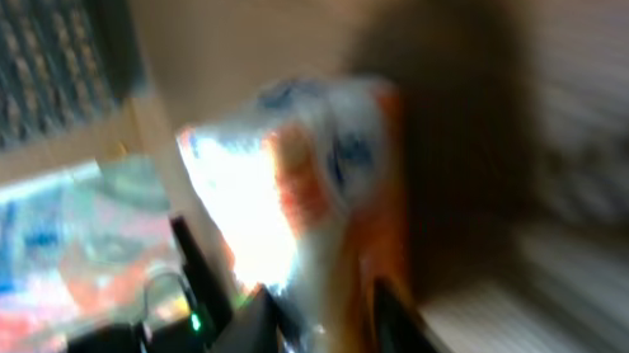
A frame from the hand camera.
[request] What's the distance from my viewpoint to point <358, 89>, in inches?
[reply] Roughly 3.4 in.
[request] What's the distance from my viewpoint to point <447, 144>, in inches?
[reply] Roughly 3.3 in.
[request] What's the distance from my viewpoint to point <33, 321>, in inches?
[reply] Roughly 41.8 in.
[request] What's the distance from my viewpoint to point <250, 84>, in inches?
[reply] Roughly 6.9 in.
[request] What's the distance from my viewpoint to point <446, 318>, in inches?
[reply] Roughly 4.0 in.
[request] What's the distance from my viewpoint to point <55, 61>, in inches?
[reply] Roughly 16.6 in.
